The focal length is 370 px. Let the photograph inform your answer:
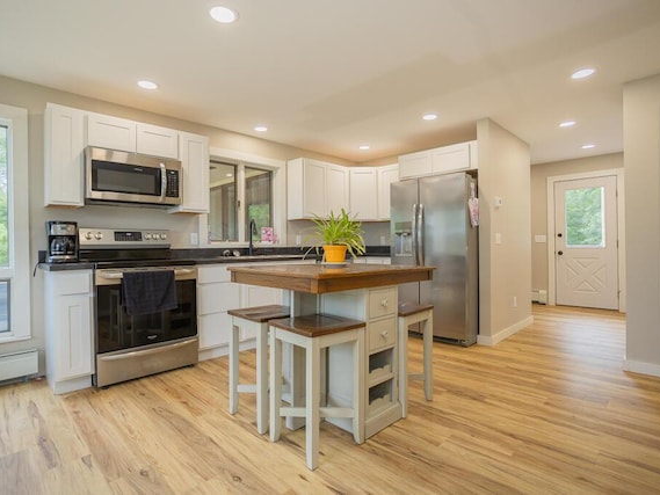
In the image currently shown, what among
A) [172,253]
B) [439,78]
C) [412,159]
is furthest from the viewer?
[412,159]

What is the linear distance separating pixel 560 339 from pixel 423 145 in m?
2.91

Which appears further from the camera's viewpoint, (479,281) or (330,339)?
(479,281)

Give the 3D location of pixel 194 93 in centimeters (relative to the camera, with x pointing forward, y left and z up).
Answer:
(325, 120, 137)

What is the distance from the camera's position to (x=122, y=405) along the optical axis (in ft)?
8.29

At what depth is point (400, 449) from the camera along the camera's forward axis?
6.35ft

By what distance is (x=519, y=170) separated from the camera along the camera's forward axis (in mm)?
4622

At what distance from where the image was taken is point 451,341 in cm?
400

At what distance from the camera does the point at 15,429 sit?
2.18 metres

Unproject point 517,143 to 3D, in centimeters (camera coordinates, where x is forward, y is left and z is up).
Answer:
(460, -236, 131)

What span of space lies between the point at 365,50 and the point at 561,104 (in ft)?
7.32

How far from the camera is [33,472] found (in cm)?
177

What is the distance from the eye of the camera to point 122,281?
9.44 feet

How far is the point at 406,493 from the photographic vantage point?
1597 mm

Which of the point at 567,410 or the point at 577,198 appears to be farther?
the point at 577,198

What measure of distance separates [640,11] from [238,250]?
391cm

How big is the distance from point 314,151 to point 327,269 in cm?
354

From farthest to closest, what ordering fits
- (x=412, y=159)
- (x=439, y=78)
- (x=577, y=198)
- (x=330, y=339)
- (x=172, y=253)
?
1. (x=577, y=198)
2. (x=412, y=159)
3. (x=172, y=253)
4. (x=439, y=78)
5. (x=330, y=339)

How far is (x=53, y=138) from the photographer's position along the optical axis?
288 cm

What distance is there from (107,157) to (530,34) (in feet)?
10.8

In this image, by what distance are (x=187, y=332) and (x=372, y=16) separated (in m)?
2.85

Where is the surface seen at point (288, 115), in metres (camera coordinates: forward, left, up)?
(3.83, 0.44, 1.38)

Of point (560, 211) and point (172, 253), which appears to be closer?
point (172, 253)
